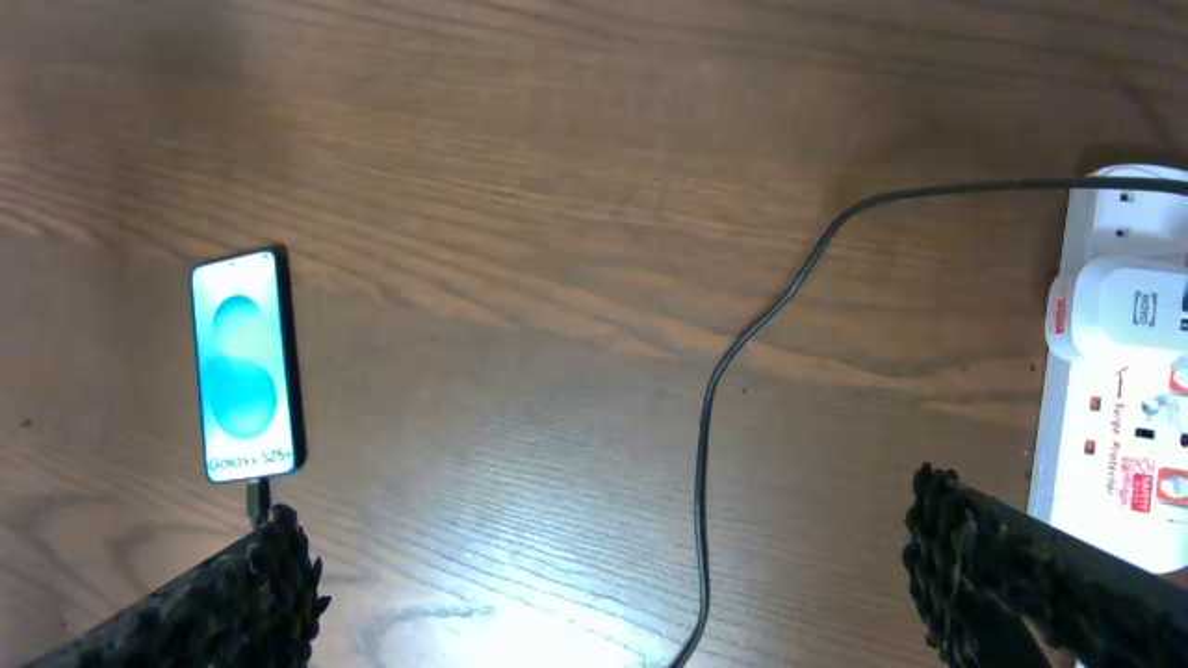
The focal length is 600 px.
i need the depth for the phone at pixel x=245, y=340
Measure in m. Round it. 0.42 m
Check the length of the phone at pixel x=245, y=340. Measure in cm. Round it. 16 cm
